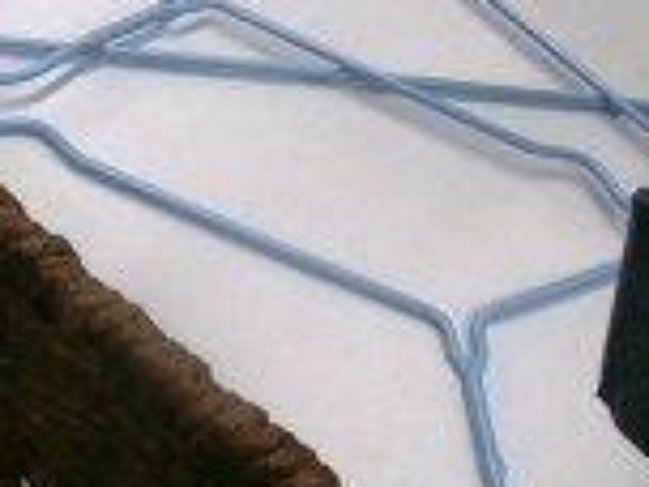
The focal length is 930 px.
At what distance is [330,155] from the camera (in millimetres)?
321

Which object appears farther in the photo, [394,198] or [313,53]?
[313,53]

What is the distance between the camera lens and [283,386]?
26.3 centimetres

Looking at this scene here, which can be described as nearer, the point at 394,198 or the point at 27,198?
the point at 27,198

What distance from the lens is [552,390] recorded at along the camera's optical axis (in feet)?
0.937

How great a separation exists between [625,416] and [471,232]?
207 millimetres

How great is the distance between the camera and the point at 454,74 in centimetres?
36.1

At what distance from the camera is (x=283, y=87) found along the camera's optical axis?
335 millimetres

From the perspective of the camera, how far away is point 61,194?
0.285 meters

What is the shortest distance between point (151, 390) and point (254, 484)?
0.019 metres

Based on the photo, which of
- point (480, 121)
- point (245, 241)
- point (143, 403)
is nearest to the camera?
point (143, 403)

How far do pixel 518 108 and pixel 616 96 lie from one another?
4.1 centimetres

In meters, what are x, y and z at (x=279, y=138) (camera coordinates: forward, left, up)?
(0.321, 0.016, 0.035)

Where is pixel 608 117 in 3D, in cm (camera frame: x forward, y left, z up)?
(36.7, -10.6, 4.7)

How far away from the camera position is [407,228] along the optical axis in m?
0.311

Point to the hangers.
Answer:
[305, 66]

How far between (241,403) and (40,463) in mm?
85

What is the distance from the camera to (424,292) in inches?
11.67
